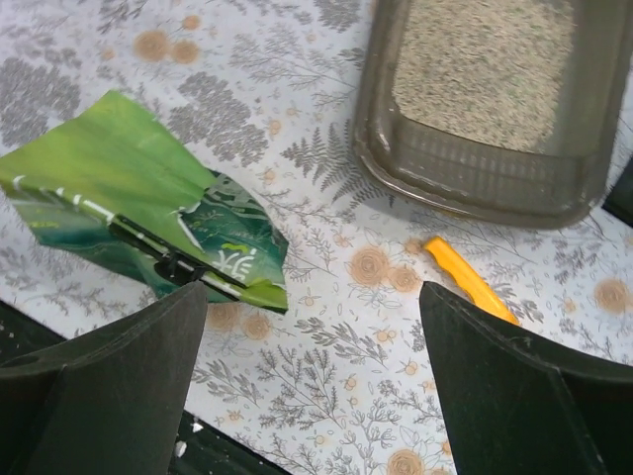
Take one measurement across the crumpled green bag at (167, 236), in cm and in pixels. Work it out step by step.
Real size ≈ 20.4 cm
Edges: (42, 134), (250, 304)
Apparent size = √((250 - 42)² + (304 - 134)²) = 269 px
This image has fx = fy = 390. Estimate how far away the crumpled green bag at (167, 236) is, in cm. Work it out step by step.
Distance from the camera = focal length × real size / apparent size = 390 × 20.4 / 269 = 29.6 cm
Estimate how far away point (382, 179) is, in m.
0.373
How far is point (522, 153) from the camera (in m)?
0.377
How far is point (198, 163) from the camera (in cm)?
32.4
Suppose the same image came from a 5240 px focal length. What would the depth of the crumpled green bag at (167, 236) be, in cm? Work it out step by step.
Distance from the camera = focal length × real size / apparent size = 5240 × 20.4 / 269 = 397.4 cm
